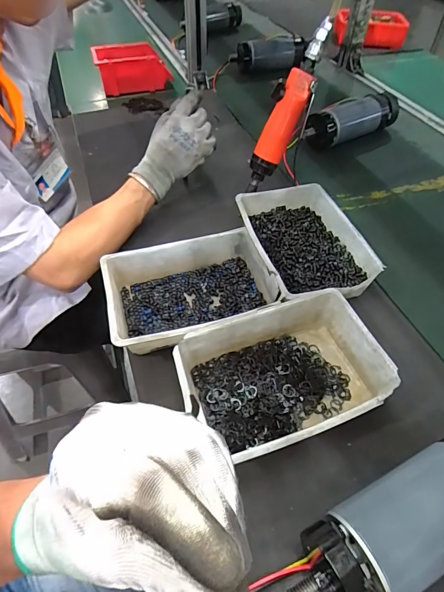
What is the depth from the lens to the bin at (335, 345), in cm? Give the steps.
Edges: (185, 410), (379, 344)
Real size across the line of sight ≈ 21.7 cm
Apparent size = √((379 - 185)² + (410 - 344)²) = 205 px
Focal length ≈ 370 px
Distance = focal length × real size / apparent size = 370 × 21.7 / 205 = 39.2 cm
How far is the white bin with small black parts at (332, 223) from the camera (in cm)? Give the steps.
Edges: (290, 187), (350, 298)
Real size across the line of sight ≈ 18.1 cm
Apparent size = √((350 - 290)² + (298 - 187)²) = 126 px
Distance = focal length × real size / apparent size = 370 × 18.1 / 126 = 53.2 cm
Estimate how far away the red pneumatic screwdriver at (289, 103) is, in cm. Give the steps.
Edges: (328, 16), (254, 191)
Real size across the line of sight ≈ 27.1 cm
Apparent size = √((328 - 254)² + (191 - 16)²) = 190 px
Distance = focal length × real size / apparent size = 370 × 27.1 / 190 = 52.8 cm
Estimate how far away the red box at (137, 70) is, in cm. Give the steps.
Edges: (99, 72), (171, 73)
Real size across the line of sight ≈ 18.1 cm
Apparent size = √((171 - 99)² + (73 - 72)²) = 72 px
Distance = focal length × real size / apparent size = 370 × 18.1 / 72 = 93.0 cm
